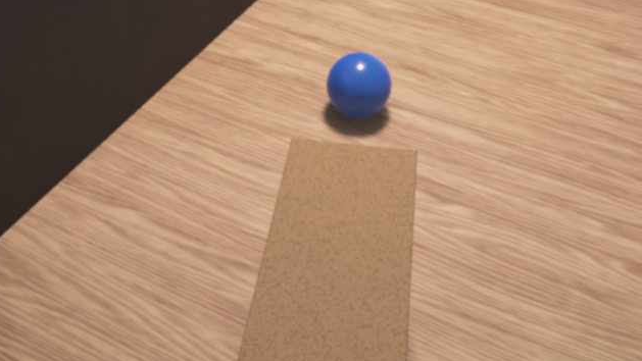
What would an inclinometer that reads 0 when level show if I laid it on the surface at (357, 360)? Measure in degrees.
0

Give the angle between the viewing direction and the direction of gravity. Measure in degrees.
43

